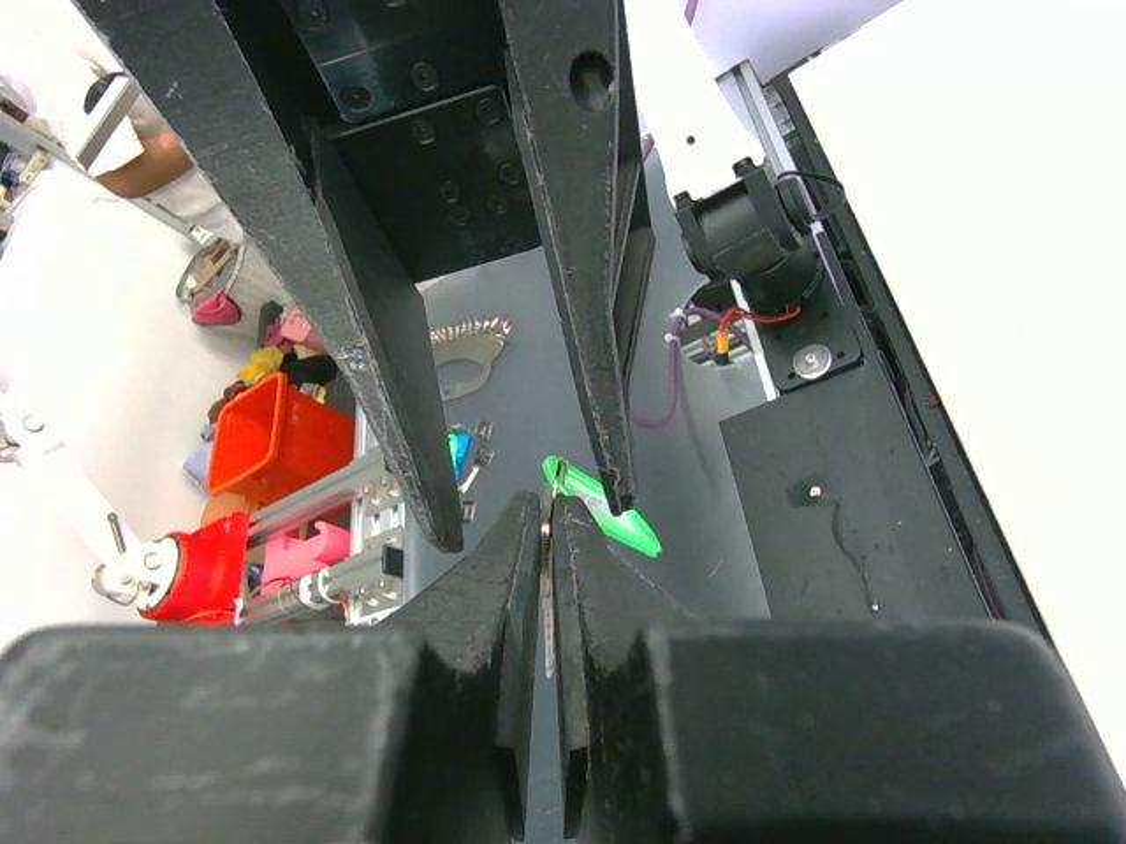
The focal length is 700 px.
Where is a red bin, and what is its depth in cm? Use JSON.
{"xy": [278, 440], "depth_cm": 183.5}
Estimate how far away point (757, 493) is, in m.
0.533
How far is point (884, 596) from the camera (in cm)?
45.5
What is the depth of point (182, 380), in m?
2.430
